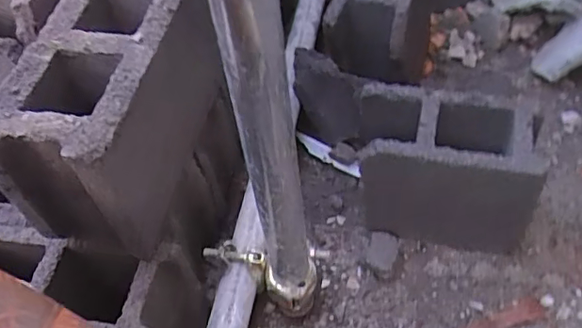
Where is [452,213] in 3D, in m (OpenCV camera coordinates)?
(0.216, 0.066, 0.720)

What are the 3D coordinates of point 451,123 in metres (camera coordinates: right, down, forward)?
(0.208, -0.053, 0.700)

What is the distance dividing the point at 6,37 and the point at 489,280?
26.60 inches

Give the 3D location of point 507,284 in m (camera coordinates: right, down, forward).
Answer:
(0.296, 0.164, 0.739)

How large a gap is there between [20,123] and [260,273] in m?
0.34

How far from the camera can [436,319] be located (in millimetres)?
717

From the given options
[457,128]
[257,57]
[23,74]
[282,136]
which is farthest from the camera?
[457,128]

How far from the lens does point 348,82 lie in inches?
32.48

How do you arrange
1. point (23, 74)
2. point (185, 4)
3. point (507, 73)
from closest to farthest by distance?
point (23, 74), point (185, 4), point (507, 73)

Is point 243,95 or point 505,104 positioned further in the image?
point 505,104

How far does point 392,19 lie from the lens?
0.85 m

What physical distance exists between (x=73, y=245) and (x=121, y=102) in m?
0.23

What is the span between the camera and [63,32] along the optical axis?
1.792ft

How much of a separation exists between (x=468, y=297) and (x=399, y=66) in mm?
376

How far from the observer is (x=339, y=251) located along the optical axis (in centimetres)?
78.8

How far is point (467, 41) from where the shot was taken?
1049mm

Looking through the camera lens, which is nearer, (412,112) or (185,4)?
(185,4)

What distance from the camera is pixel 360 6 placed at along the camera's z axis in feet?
2.88

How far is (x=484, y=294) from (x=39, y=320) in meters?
0.59

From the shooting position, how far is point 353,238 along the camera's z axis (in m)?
0.80

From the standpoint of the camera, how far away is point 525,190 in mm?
651

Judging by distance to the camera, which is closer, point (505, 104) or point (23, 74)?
point (23, 74)

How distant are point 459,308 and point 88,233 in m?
0.48
